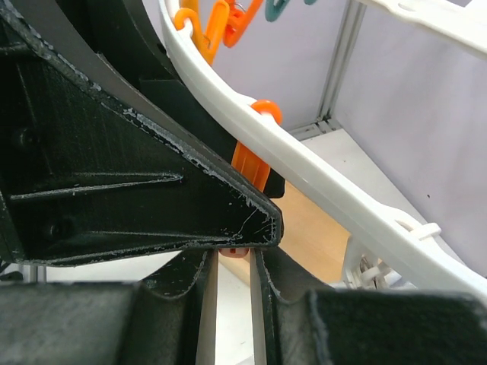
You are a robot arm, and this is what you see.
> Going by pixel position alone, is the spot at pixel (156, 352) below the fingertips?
yes
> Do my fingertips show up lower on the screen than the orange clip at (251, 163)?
yes
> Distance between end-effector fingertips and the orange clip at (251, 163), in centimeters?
~4.9 cm
